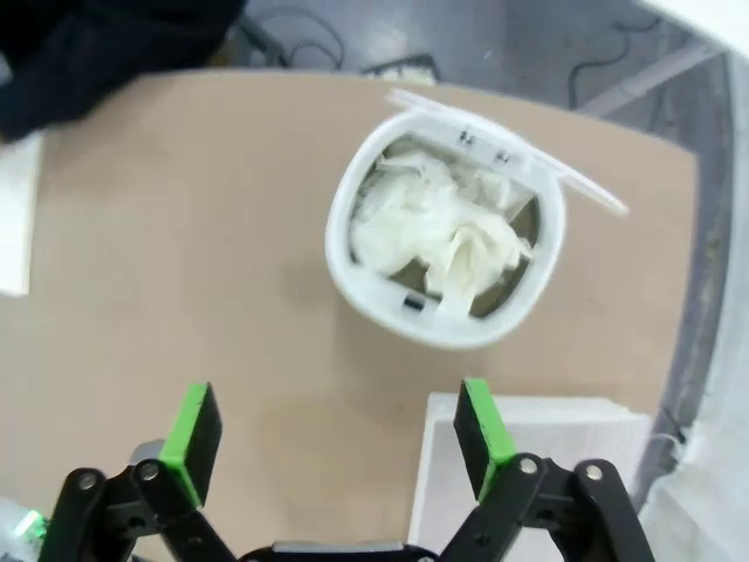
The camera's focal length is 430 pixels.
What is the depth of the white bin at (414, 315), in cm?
25.0
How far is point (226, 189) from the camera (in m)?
0.36
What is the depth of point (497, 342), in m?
0.38
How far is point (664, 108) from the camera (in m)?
1.16
